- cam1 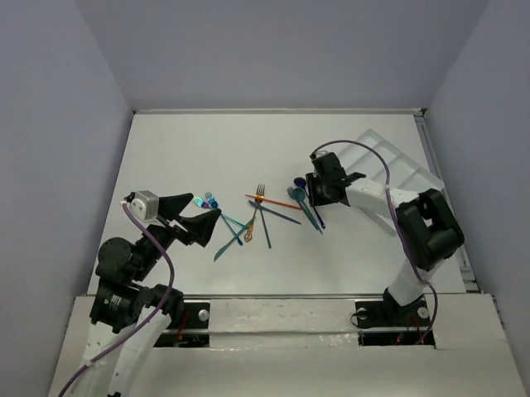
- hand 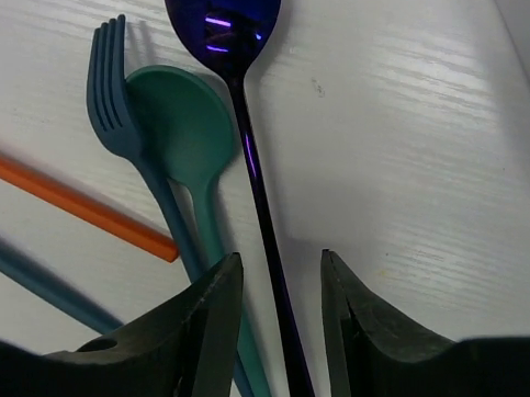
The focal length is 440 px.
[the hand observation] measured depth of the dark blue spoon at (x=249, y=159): 150 millimeters.
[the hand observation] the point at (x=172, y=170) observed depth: 161 millimeters.
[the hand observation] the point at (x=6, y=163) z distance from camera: 173 millimeters.
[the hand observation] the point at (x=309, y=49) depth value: 148 millimeters.
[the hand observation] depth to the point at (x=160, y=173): 160 millimeters.
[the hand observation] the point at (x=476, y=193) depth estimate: 151 millimeters.
